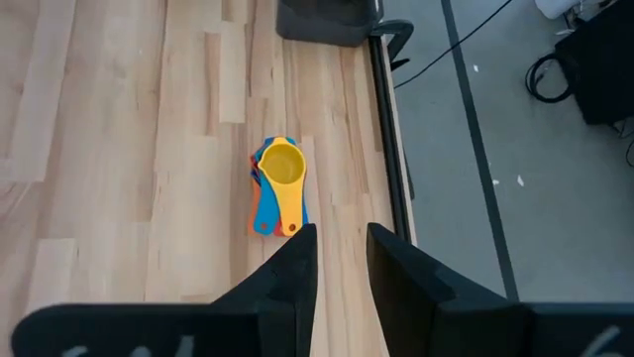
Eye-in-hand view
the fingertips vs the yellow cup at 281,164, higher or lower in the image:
Lower
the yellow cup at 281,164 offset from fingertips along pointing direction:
35.7 centimeters
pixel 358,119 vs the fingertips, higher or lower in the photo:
Higher
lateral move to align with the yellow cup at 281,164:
Left 5.9 centimeters
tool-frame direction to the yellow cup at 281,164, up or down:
Down
